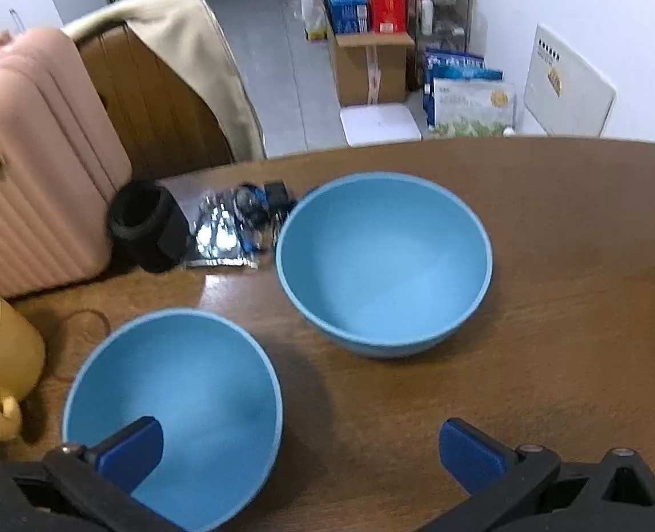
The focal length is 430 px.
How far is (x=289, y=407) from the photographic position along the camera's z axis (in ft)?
0.975

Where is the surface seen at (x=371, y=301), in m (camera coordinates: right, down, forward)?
(0.036, 0.028, 0.343)

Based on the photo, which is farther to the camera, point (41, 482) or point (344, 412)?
point (344, 412)

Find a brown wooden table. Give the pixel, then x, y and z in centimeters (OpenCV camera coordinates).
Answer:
(587, 309), at (23.1, 3.1, 32.5)

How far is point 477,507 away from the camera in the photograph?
0.061 metres

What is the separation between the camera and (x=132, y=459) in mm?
97

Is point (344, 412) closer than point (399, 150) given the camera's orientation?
Yes

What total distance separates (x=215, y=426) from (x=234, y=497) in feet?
0.242

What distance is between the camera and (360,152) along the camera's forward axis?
0.462 metres

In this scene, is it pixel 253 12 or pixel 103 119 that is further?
pixel 253 12

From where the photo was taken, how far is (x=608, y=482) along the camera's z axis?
63 millimetres

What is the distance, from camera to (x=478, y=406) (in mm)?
285

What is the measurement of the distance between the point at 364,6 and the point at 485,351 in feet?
5.194

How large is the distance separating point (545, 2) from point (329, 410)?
1395mm

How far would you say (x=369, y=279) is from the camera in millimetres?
348

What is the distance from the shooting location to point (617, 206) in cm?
39.8

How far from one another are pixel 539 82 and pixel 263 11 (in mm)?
2409

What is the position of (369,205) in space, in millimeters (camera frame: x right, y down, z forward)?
(34, -49, 339)
